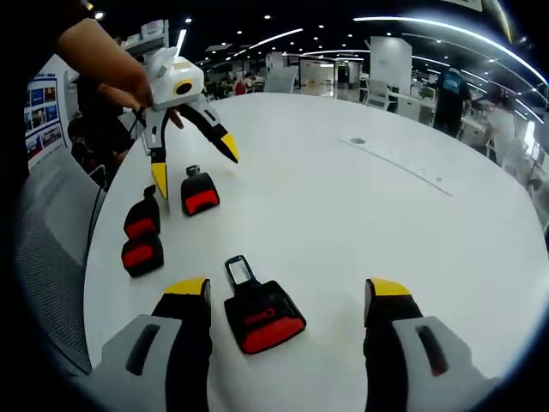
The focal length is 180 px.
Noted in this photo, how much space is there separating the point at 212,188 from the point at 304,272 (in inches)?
6.01

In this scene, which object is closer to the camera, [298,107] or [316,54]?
[298,107]

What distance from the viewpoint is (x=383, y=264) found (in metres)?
0.148

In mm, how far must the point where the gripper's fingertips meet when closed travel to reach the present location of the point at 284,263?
37

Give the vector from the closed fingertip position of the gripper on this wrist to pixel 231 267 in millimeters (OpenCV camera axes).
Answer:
(-51, 0, 36)

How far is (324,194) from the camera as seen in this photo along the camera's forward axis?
24.1cm

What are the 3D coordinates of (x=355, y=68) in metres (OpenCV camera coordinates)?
(2.505, -4.491, 4.452)

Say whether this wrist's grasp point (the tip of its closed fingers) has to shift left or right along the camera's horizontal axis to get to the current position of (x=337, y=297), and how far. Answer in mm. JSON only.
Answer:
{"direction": "right", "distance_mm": 43}

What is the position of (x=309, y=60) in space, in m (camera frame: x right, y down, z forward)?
(1.036, -5.138, 5.031)

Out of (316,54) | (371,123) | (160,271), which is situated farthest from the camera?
(316,54)

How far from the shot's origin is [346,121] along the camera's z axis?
0.555 metres

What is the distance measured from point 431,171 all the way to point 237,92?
5.315 m

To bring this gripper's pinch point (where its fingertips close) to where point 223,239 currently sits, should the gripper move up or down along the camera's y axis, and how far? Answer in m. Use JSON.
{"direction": "up", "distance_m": 0.022}

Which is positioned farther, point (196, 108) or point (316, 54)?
point (316, 54)

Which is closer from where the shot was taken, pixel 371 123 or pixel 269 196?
pixel 269 196

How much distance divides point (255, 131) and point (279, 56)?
6.835m

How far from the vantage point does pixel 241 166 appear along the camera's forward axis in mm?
321

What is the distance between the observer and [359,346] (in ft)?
0.307

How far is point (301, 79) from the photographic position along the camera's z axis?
17.459ft

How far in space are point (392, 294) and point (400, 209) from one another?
0.170 m

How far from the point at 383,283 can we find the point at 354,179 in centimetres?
20.5

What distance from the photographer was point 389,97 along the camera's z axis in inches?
86.21

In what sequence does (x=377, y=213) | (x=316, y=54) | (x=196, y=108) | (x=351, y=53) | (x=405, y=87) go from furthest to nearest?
(x=316, y=54)
(x=351, y=53)
(x=405, y=87)
(x=196, y=108)
(x=377, y=213)

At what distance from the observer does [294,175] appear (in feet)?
0.934

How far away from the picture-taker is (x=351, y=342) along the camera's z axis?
9.8 centimetres

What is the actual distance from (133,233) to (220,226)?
12.4 centimetres

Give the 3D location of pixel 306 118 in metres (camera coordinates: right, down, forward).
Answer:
(0.090, -0.291, 0.579)
